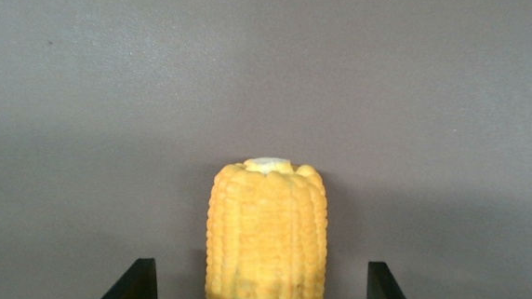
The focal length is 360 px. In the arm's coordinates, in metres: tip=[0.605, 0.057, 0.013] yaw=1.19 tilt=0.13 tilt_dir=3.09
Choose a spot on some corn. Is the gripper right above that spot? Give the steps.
Corn: at (266, 248)
Spot straight below the gripper: (265, 269)
Gap right in the image: about 0.004 m
Gap up in the image: about 0.018 m
Image right, in the arm's axes = (cos(yaw), sin(yaw)) = (cos(1.19), sin(1.19)) = (0.372, 0.928)
Image up, in the arm's axes = (-sin(yaw), cos(yaw)) = (-0.928, 0.372)
Move = gap right * image right + gap up * image up = 0.004 * (0.372, 0.928) + 0.018 * (-0.928, 0.372) = (-0.015, 0.010) m
New position = tip + move = (0.605, 0.057) + (-0.015, 0.010) = (0.590, 0.067) m
Distance to move = sqrt((-0.015)^2 + 0.010^2) = 0.018 m
Lined up (within 0.02 m)? 0.018 < 0.02, so yes
